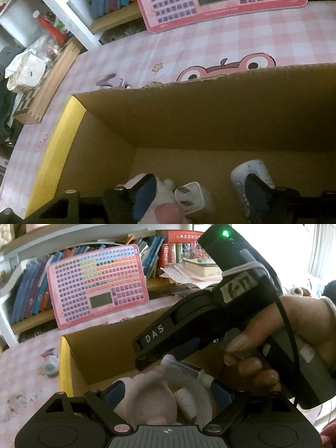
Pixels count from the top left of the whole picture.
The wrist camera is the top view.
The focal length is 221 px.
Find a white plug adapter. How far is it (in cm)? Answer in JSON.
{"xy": [190, 196], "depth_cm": 18.7}
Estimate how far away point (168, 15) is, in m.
0.39
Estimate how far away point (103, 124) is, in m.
0.23
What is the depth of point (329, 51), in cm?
24.7
